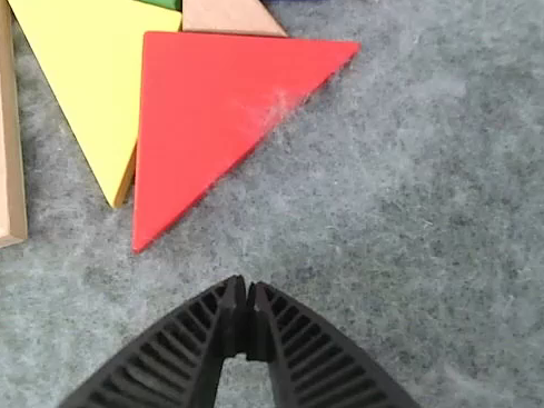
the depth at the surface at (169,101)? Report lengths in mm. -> about 153 millimetres
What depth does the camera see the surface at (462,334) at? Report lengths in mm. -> about 137 millimetres
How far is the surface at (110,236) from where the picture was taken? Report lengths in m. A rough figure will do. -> about 0.15 metres
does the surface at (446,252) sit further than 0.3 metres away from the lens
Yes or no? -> no
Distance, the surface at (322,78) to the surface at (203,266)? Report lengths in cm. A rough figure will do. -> about 7 centimetres
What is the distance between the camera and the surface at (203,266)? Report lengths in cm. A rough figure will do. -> about 15 centimetres
